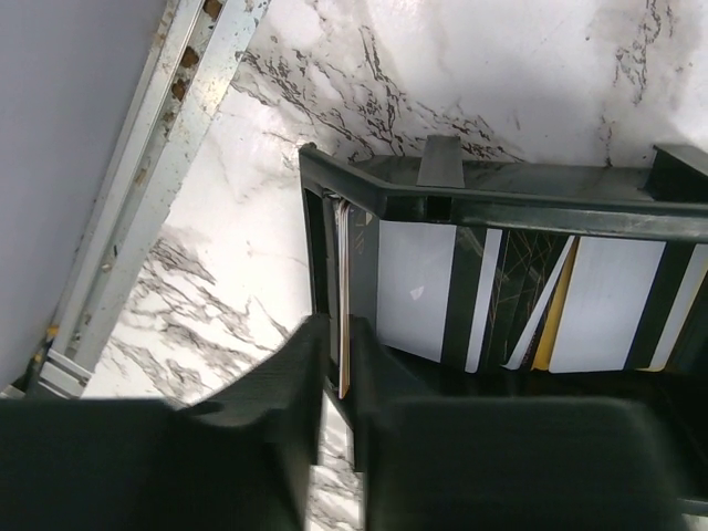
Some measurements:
### I'd like the distance from the camera to the card holder at (498, 204). A rough figure will do.
As far as I can tell, the card holder at (498, 204) is 11cm from the camera.

### What depth does the camera see pixel (160, 53) at? A rough figure will do.
Pixel (160, 53) sits 21cm from the camera.

### Checking: how far is pixel (157, 104) from my camera right now? A rough figure will do.
Relative to the camera, pixel (157, 104) sits at a depth of 23cm.

